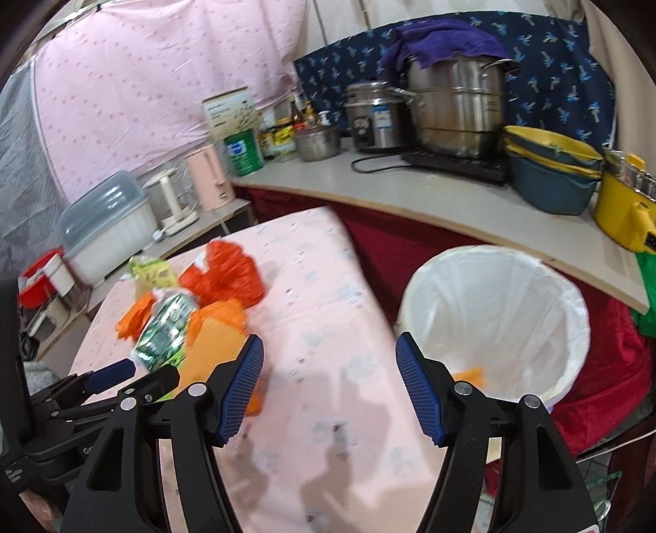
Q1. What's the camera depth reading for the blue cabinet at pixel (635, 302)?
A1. This photo doesn't show any blue cabinet.

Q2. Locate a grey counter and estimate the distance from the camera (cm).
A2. (431, 201), 44.1 cm

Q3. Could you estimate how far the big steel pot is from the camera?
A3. The depth is 41.8 cm.

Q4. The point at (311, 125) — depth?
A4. It's about 82.5 cm away.

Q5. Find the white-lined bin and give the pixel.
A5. (496, 316)

